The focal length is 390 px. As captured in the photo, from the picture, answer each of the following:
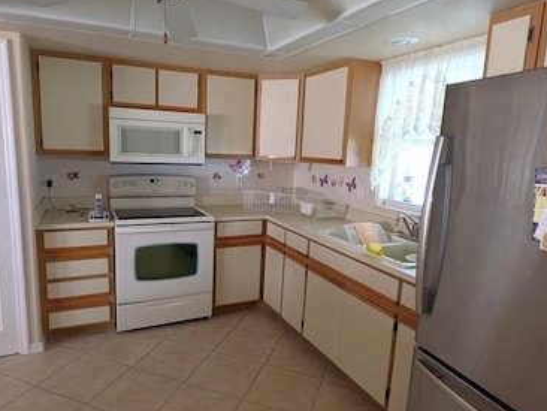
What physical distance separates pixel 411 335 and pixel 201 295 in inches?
69.7

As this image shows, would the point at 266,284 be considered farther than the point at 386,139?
Yes

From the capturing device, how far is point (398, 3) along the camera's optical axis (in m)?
1.84

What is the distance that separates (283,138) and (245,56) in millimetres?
820

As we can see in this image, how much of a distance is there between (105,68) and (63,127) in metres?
0.54

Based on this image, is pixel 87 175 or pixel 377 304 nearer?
pixel 377 304

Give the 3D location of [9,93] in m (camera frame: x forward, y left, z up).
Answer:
(2.31, 1.63, 0.69)

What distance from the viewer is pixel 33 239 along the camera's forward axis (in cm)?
254

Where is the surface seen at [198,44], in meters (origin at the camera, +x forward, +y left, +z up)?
(2.47, 0.49, 1.02)

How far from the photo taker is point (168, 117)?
3.05 meters

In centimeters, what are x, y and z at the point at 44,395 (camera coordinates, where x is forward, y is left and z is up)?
(220, 136, -112)

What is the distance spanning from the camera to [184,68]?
10.3 ft

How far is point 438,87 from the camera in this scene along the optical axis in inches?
97.6

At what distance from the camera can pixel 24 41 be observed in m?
2.40

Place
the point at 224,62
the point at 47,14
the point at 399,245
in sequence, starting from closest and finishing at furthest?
the point at 47,14 < the point at 399,245 < the point at 224,62

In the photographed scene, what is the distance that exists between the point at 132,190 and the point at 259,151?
3.79 feet

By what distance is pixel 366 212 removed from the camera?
312 centimetres

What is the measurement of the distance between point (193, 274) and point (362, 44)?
80.9 inches

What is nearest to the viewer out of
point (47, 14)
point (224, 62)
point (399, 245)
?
point (47, 14)

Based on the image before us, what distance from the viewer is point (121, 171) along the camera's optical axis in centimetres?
330

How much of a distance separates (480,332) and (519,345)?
0.43 feet

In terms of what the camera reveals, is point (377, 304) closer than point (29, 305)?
Yes

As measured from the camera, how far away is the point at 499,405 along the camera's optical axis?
4.32 ft
